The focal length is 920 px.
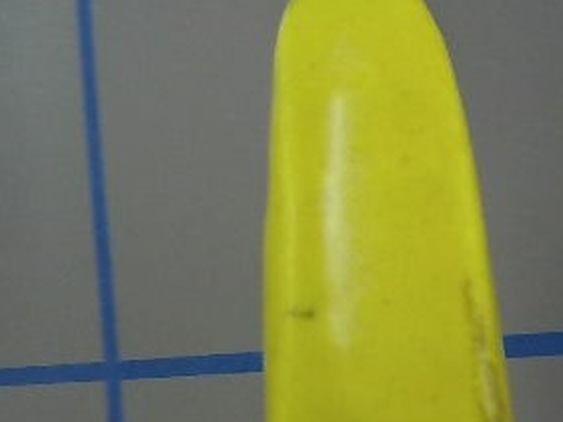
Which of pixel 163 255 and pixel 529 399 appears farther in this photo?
pixel 163 255

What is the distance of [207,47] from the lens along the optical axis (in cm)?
48.7

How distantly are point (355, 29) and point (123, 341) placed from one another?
363 millimetres

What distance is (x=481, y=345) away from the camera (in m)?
0.146

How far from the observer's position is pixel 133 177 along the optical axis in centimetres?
50.6

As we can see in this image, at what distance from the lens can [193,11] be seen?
19.39 inches

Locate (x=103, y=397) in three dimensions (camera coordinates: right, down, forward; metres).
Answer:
(-0.095, 0.099, 0.507)

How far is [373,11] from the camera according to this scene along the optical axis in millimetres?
170

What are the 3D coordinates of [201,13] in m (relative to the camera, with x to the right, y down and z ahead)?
(-0.043, -0.106, 0.490)

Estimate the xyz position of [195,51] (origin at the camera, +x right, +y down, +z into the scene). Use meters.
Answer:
(-0.046, -0.086, 0.491)

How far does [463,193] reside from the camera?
6.17 inches

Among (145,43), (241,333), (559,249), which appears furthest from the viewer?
(145,43)

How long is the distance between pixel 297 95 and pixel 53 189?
0.390 metres

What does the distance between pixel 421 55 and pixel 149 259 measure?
0.348m

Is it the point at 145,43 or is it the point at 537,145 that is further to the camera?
the point at 145,43

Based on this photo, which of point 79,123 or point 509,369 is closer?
point 509,369

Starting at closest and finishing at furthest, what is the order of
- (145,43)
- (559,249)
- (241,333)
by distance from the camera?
(559,249) → (241,333) → (145,43)

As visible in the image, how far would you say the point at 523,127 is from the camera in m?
0.405

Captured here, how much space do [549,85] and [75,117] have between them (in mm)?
268

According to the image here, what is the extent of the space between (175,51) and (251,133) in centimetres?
6.8

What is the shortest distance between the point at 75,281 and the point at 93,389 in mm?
59

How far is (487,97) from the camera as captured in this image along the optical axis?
1.356 ft

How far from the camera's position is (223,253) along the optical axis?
47.6cm
